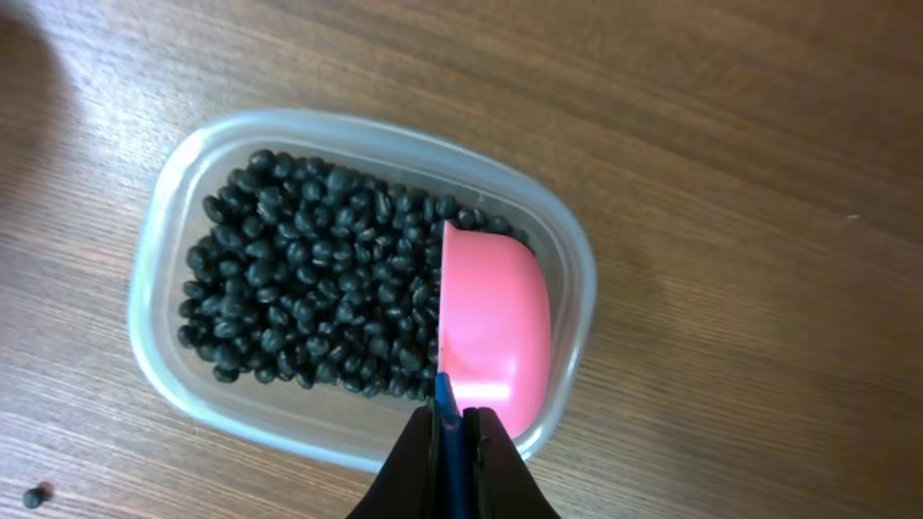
Operator: What is the lateral distance, with direction, from the gripper tips to the bowl near (319, 423)?
Robot: left: 5.3 centimetres
Operator: What's the depth of the bowl near (319, 423) in this frame?
Robot: 17.7 centimetres
